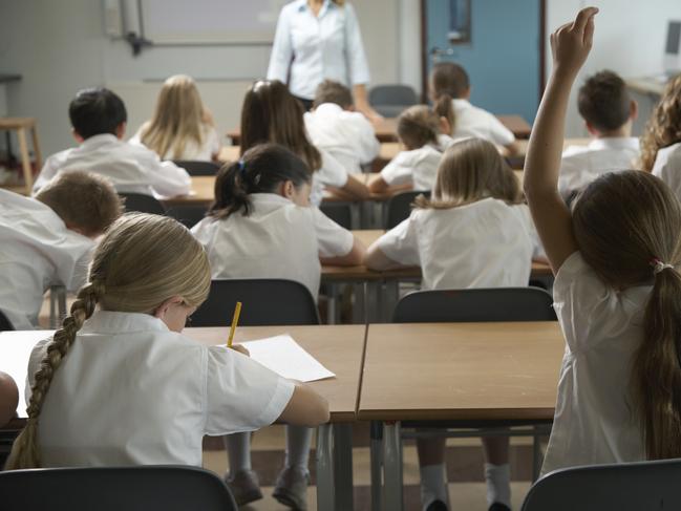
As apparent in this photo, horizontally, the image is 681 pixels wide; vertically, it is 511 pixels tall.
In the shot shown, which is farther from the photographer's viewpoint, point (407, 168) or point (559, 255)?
point (407, 168)

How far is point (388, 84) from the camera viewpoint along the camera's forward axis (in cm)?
864

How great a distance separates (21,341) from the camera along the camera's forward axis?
2.32m

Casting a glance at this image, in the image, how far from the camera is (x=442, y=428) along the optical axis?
2.59 m

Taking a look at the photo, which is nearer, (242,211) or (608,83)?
(242,211)

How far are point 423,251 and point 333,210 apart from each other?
1.07 metres

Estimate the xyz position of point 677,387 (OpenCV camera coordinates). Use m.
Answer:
(0.56, 0.22, 1.65)

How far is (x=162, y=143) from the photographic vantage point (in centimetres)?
521

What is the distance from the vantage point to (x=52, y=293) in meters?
3.38

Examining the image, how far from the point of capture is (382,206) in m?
4.50

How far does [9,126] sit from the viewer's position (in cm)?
752

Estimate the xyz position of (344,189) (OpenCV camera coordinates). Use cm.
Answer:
(2, -29, 439)

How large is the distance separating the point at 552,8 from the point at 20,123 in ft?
15.1

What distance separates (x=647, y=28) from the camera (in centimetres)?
877

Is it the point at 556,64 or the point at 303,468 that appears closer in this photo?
the point at 556,64

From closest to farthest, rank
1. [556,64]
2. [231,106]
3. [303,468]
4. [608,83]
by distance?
[556,64], [303,468], [608,83], [231,106]

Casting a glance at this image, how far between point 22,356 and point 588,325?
1.24 m

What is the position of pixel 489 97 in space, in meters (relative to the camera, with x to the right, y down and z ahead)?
(1.35, -1.43, 8.97)

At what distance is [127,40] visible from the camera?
865 cm

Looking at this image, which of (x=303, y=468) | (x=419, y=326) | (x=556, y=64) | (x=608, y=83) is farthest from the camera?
(x=608, y=83)

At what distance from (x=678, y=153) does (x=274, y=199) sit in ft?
4.15

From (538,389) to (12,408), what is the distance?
1010 mm

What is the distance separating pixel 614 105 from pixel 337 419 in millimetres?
2576
